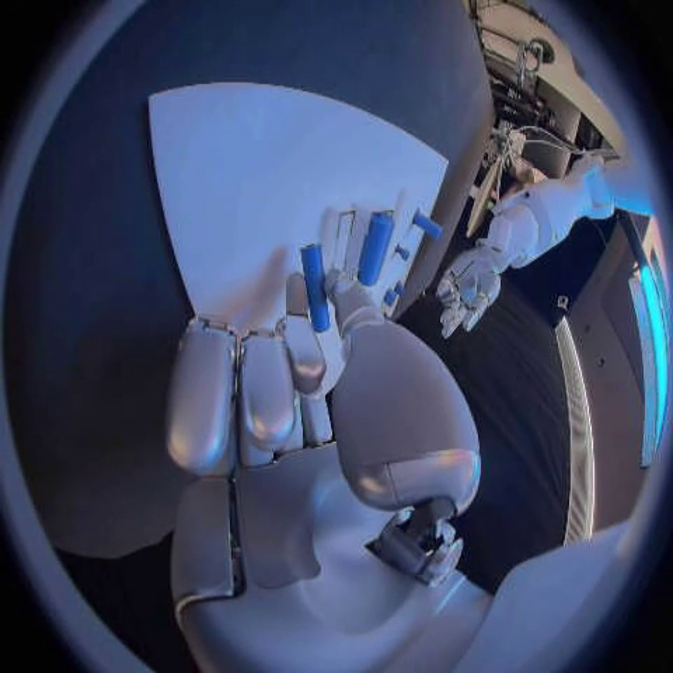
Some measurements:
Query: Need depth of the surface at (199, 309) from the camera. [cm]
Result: 10.3
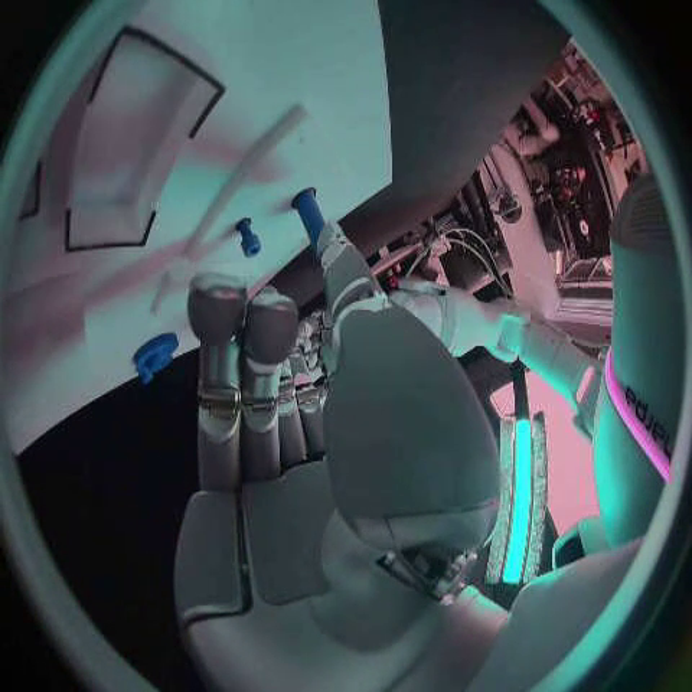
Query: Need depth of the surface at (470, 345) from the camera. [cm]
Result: 38.2
